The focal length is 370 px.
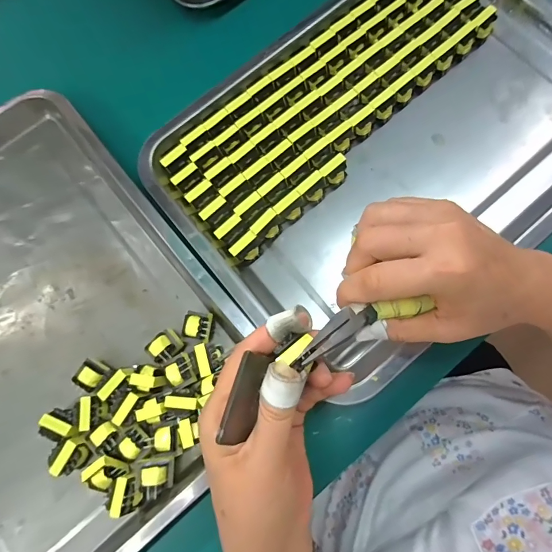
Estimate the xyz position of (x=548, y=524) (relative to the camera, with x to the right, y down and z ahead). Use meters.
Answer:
(0.166, 0.150, 0.208)

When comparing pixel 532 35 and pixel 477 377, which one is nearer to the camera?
pixel 532 35

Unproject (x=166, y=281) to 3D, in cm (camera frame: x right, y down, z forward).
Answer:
(-8.9, 0.4, 32.8)

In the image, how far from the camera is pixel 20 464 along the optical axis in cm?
32.2

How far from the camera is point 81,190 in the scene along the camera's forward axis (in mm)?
363

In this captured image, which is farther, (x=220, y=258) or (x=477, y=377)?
(x=477, y=377)

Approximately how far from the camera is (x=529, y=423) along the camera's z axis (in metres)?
0.328

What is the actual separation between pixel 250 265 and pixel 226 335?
0.061 m

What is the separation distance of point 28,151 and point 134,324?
0.205 meters

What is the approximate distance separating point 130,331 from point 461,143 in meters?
0.328

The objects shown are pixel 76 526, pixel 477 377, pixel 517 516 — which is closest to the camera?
pixel 517 516

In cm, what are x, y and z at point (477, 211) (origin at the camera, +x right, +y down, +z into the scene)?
(17.4, -5.6, 29.5)

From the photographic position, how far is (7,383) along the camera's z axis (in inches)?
13.24

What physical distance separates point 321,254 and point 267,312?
0.222 ft

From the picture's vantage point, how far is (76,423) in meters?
0.303

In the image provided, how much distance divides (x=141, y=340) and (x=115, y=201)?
127mm

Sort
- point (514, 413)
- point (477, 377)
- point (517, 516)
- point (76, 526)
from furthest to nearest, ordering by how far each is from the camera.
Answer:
1. point (477, 377)
2. point (514, 413)
3. point (76, 526)
4. point (517, 516)

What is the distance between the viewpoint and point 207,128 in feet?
1.078

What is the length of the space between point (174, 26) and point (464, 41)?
42.1cm

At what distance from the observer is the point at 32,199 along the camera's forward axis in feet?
1.234

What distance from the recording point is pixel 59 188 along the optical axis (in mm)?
370

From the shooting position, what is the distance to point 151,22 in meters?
0.538

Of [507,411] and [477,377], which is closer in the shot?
[507,411]
